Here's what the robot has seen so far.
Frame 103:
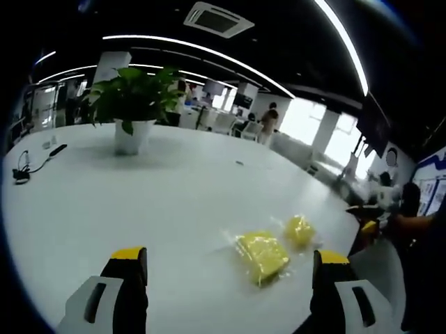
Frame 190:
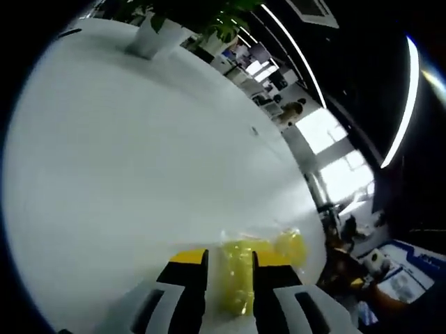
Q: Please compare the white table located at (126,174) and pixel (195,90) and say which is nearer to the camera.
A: white table located at (126,174)
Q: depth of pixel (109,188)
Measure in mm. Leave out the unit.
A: 101
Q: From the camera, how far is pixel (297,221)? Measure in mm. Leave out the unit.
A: 435
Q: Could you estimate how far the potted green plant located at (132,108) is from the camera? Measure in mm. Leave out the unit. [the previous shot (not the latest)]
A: 332
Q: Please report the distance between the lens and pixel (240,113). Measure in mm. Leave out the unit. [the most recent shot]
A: 533
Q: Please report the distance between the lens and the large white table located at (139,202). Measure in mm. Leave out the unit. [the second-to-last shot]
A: 276
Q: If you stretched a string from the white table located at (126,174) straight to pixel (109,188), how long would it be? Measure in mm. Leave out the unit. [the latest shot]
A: 24
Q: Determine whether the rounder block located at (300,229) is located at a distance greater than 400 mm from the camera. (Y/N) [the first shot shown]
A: N
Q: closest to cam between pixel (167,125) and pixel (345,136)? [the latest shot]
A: pixel (167,125)
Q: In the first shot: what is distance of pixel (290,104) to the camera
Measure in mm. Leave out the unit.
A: 4888
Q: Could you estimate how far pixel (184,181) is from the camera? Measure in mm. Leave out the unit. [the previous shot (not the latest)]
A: 405
